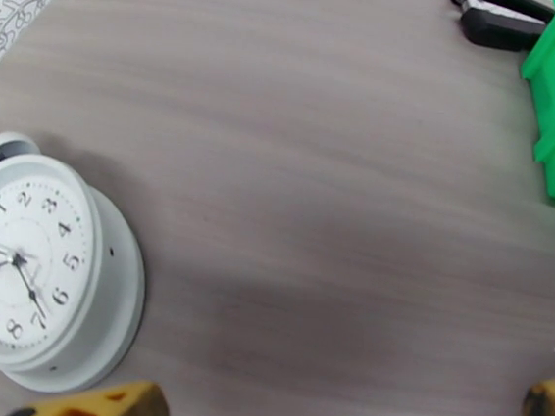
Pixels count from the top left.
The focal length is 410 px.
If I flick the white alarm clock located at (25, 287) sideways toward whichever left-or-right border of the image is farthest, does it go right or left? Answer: Right.
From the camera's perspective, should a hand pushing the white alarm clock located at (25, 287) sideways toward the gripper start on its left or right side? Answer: Left.
